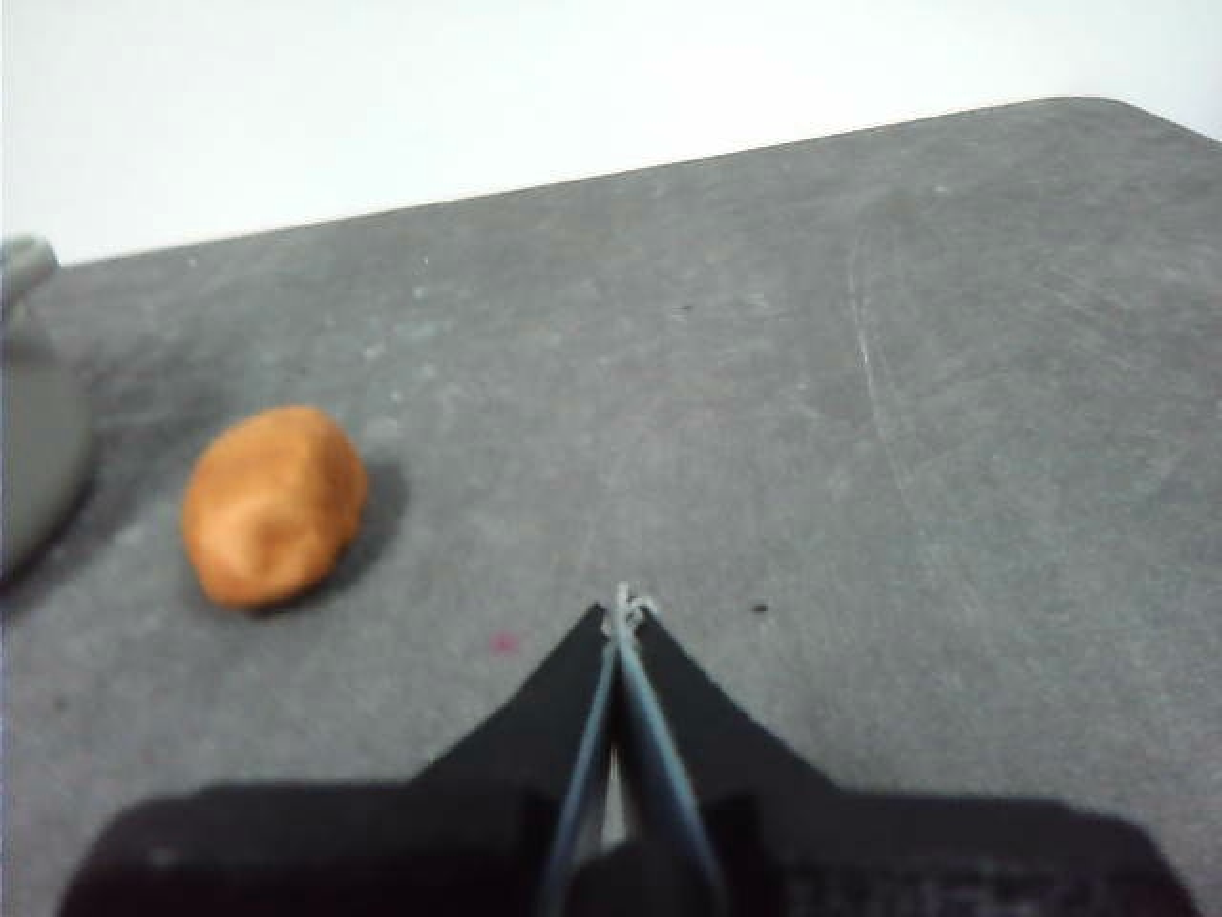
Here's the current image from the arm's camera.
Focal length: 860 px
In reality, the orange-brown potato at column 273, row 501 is 7.5 centimeters wide.
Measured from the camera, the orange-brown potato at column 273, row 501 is 30.5 centimeters away.
